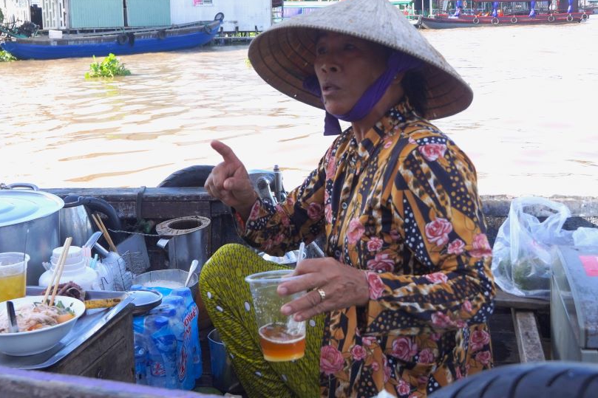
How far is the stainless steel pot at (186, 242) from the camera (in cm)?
303.1
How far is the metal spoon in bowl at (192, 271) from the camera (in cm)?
274.0
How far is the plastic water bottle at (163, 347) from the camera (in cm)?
232.0
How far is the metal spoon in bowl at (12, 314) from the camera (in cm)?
166.0
